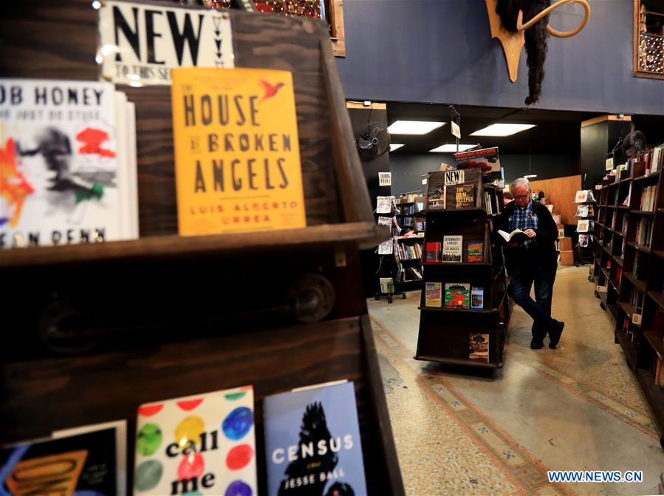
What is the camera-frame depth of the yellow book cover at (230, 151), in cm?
58.6
